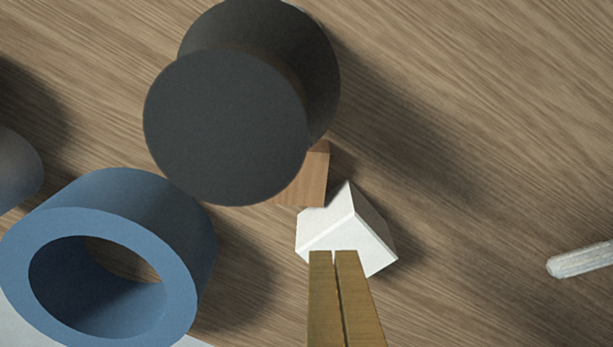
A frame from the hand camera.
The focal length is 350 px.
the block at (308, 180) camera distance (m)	0.195
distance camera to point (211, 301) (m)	0.263
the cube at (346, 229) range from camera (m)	0.185
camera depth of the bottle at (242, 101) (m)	0.061
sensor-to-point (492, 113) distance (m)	0.199
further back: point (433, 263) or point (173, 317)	point (433, 263)
